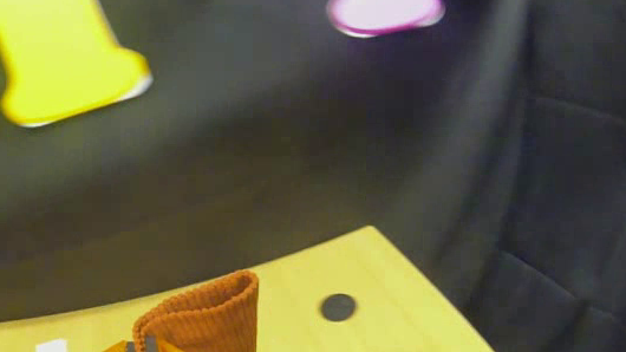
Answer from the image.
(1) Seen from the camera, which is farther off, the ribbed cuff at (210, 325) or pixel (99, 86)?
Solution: Pixel (99, 86) lies farther out.
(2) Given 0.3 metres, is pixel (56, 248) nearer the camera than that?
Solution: No.
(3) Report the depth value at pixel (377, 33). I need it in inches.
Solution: I'd estimate 17.8 inches.
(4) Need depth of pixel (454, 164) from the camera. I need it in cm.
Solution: 64.8 centimetres or so.
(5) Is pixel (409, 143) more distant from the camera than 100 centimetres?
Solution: No.
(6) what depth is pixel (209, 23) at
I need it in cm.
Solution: The camera is 35.4 centimetres from pixel (209, 23).
